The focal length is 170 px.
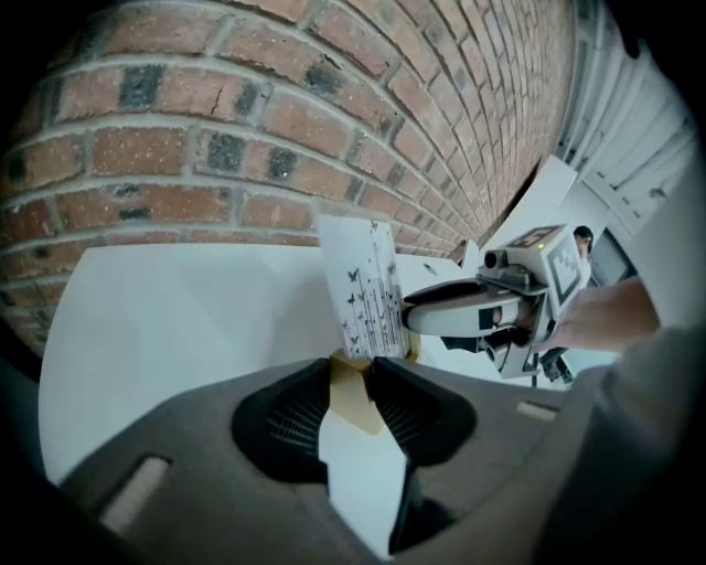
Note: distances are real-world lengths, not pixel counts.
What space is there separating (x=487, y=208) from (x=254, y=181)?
1046 millimetres

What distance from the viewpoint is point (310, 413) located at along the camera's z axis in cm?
7.2

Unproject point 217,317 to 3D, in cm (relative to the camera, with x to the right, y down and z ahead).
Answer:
(-12.5, 3.5, 12.9)

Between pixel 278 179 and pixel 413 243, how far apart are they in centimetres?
45.2

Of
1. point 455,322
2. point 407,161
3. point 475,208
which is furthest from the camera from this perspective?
point 475,208

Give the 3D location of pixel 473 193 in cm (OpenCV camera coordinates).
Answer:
(45.4, -32.3, 49.9)

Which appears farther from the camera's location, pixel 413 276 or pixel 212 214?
pixel 413 276

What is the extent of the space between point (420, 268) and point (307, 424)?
0.489 metres

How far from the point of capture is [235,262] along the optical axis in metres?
0.182

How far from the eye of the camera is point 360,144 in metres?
0.196

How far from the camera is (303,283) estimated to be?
0.216m

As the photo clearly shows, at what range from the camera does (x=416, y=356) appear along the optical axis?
15.3 centimetres

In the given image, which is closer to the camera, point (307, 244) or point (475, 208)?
point (307, 244)

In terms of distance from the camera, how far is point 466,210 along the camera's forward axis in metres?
0.570

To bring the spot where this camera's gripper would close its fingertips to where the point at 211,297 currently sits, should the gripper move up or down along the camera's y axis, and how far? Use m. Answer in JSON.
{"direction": "up", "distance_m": 0.036}

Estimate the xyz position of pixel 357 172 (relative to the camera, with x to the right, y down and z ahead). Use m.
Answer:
(0.009, -0.168, 0.233)

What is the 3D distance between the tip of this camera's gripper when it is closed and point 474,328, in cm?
9.7

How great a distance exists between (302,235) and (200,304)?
0.184 meters

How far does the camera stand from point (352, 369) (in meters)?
0.089

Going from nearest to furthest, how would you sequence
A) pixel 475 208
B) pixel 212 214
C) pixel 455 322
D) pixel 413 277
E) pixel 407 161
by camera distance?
pixel 455 322 → pixel 212 214 → pixel 407 161 → pixel 413 277 → pixel 475 208

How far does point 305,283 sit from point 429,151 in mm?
340

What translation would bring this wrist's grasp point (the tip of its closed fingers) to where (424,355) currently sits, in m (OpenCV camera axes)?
(0.098, 0.059, 0.112)

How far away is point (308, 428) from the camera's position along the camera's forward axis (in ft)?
0.225

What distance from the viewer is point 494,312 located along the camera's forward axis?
0.114m

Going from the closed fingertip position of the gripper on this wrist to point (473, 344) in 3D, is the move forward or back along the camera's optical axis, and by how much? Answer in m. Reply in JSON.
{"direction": "forward", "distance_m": 0.058}

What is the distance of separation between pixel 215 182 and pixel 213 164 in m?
0.020

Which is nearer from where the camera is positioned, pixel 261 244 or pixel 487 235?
pixel 261 244
